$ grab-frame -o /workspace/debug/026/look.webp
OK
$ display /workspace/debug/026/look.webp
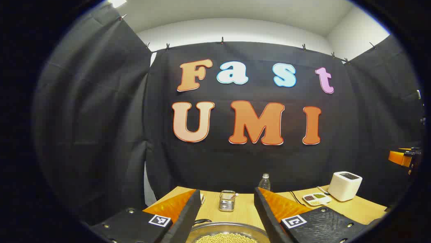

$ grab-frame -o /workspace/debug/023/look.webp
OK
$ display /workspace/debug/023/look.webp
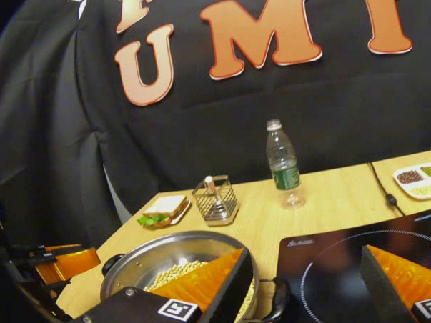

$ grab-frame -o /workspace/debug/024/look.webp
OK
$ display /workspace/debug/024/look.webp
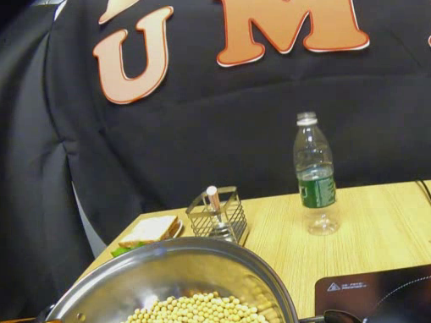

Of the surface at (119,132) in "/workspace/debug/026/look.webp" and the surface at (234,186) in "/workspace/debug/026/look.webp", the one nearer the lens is the surface at (119,132) in "/workspace/debug/026/look.webp".
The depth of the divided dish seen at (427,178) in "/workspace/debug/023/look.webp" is 37 centimetres.
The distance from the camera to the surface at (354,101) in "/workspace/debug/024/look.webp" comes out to 62 centimetres.
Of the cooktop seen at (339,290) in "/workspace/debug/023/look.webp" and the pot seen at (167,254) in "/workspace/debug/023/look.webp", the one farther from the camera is the pot.
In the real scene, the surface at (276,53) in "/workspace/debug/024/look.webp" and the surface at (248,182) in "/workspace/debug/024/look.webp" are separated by 43 centimetres, point to point.
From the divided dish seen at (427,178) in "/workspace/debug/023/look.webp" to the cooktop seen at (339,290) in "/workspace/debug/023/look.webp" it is 42 centimetres.
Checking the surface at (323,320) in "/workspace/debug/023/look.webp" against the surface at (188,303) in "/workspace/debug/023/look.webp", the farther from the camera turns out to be the surface at (323,320) in "/workspace/debug/023/look.webp".
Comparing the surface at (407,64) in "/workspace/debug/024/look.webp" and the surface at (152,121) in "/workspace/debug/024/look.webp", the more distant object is the surface at (152,121) in "/workspace/debug/024/look.webp".
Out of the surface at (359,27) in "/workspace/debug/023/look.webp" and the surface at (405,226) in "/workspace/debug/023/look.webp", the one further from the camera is the surface at (359,27) in "/workspace/debug/023/look.webp".
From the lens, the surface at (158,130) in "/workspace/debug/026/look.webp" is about 99 centimetres away.
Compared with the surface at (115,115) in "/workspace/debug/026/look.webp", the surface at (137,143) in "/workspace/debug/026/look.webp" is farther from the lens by 15 centimetres.
